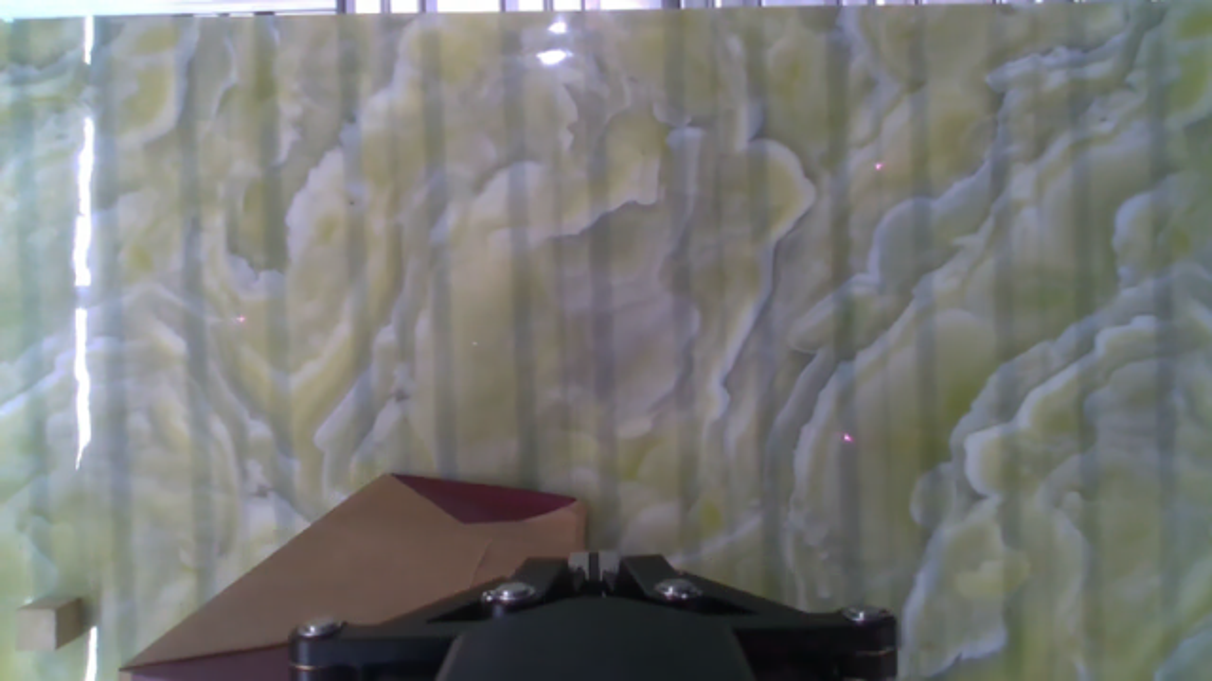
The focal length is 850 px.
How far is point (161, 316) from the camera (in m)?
0.42
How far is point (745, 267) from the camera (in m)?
0.42
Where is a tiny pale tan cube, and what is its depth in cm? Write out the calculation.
Pixel: (52, 615)
Opposite edges: (17, 624), (84, 624)
Span in pixels = 84 - 17 = 67 px
Real span ~ 3.3 cm
Distance from the camera = focal length * real span / span in pixels = 850 * 3.3 / 67 = 41.9 cm
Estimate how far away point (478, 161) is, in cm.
42.2
